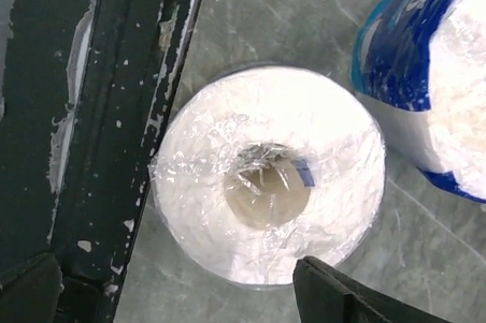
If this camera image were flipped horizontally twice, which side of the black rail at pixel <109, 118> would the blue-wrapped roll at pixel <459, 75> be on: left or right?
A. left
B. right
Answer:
B
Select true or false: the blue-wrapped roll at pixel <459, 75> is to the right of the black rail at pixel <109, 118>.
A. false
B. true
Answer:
B
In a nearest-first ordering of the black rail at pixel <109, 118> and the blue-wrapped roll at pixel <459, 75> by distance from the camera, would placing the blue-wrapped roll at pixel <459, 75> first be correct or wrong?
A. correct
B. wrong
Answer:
A
